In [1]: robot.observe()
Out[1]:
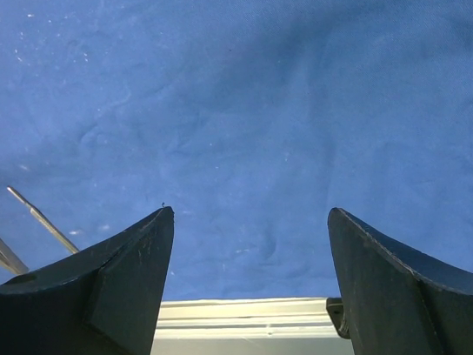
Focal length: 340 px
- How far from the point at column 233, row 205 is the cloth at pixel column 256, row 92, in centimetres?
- Around 10.9 cm, point to point.
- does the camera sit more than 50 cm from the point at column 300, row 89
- No.
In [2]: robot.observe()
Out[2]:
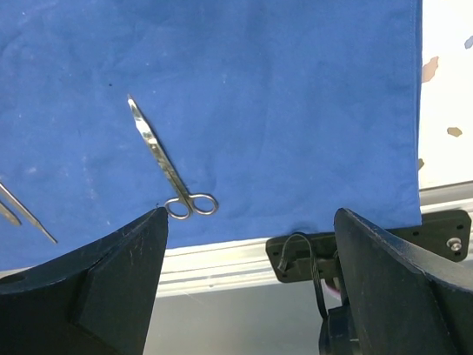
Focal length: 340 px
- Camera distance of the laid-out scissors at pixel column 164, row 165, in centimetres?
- Close to 30.6 cm.
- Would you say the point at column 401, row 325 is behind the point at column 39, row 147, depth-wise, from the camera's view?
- No.
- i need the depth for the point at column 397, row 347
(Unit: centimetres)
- Looks like 8.4 cm.
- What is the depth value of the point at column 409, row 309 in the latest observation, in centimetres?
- 7.7 cm, roughly.
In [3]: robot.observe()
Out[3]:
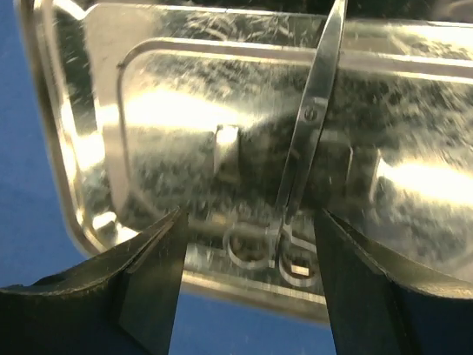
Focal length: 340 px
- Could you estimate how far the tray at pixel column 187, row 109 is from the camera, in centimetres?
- It's roughly 15.6 cm from the lens.
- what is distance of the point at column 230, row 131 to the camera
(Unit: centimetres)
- Somewhere near 15.4 cm.
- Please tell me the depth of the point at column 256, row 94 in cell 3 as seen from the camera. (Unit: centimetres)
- Depth: 14.3 cm.
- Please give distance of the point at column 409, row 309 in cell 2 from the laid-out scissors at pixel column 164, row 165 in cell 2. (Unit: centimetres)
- I'd say 25.5 cm.
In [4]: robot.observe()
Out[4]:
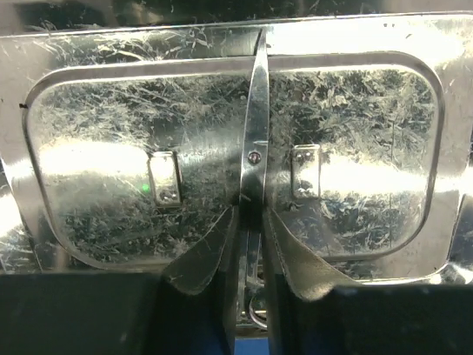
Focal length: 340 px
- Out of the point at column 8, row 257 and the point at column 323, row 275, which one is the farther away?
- The point at column 8, row 257, I'd say.
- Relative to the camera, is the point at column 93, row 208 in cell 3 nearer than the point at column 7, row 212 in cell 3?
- Yes.
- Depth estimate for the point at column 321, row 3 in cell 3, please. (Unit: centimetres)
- I'd estimate 12.1 cm.
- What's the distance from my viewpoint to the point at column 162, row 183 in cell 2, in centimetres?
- 32.1 cm or so.
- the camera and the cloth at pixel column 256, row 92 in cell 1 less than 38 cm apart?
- Yes.
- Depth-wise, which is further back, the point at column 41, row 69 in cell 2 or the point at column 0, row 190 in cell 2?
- The point at column 0, row 190 in cell 2 is further.
